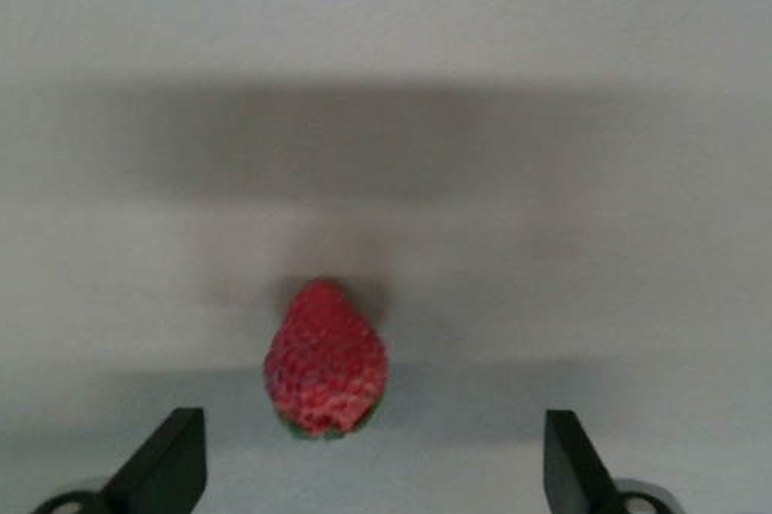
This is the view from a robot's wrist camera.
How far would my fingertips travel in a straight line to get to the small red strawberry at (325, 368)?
about 40 millimeters

